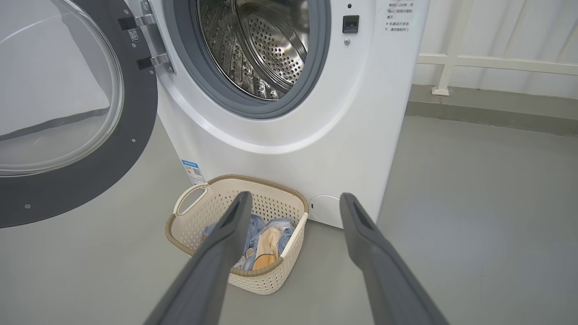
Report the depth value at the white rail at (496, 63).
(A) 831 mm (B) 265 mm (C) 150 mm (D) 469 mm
(A) 831 mm
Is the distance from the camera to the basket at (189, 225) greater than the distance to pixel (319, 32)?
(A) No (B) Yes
(B) Yes
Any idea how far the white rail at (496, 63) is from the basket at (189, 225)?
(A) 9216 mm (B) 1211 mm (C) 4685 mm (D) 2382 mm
(B) 1211 mm
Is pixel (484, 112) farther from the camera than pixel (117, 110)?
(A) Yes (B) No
(A) Yes
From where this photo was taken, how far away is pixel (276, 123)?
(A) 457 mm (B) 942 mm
(A) 457 mm
